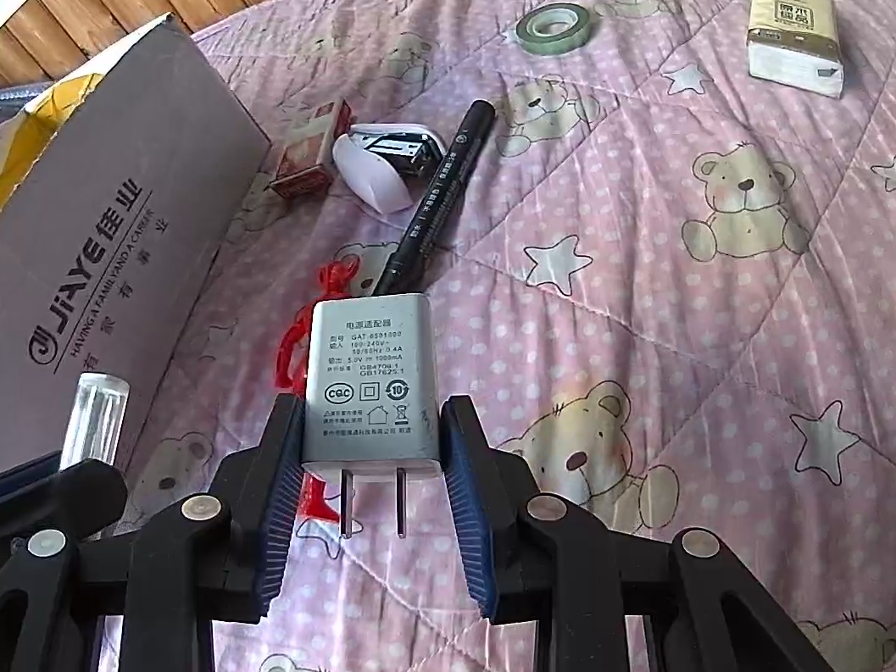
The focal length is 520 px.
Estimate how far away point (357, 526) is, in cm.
17.4
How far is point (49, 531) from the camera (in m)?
0.067
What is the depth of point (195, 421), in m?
0.233
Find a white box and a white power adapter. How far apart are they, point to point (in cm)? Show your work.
White box: at (86, 271), depth ≈ 22.7 cm
White power adapter: at (370, 367), depth ≈ 11.8 cm
Offset in the image plane ≈ 14.0 cm
Depth offset = 22.7 − 11.8 = 10.9 cm
Total distance = √(offset in the image plane² + depth offset²) = √(14.0² + 10.9²) = 17.7 cm
